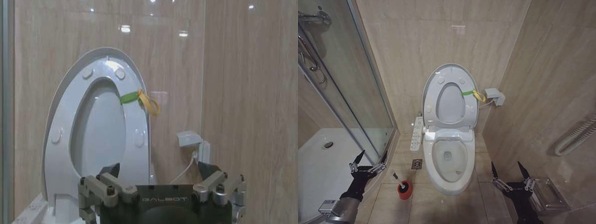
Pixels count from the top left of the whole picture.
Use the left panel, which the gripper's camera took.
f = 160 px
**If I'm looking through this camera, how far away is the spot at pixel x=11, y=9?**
Along the camera's viewing axis, the spot at pixel x=11, y=9 is 34.7 inches out.

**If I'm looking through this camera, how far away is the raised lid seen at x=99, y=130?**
Along the camera's viewing axis, the raised lid seen at x=99, y=130 is 25.7 inches out.

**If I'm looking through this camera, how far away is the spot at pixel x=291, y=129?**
Along the camera's viewing axis, the spot at pixel x=291, y=129 is 13.0 inches out.

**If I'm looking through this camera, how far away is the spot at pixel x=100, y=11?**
Along the camera's viewing axis, the spot at pixel x=100, y=11 is 35.8 inches out.

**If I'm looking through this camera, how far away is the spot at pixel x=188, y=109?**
Along the camera's viewing axis, the spot at pixel x=188, y=109 is 35.2 inches out.

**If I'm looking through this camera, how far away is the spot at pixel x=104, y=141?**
Along the camera's viewing axis, the spot at pixel x=104, y=141 is 25.4 inches out.

